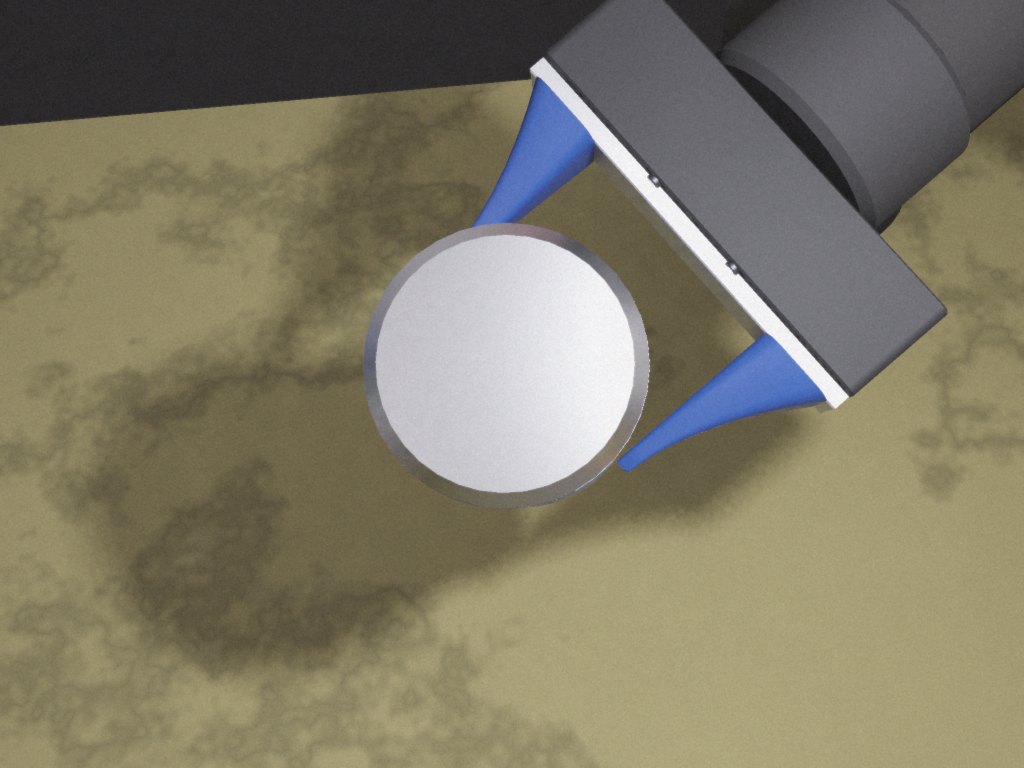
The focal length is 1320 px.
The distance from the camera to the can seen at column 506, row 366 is 33.6 centimeters.
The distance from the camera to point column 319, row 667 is 57.8 centimeters.
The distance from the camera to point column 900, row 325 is 37.2 centimeters.
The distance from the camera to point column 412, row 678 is 57.5 centimeters.
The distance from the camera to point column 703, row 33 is 200.5 centimeters.
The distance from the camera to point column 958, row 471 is 62.6 centimeters.
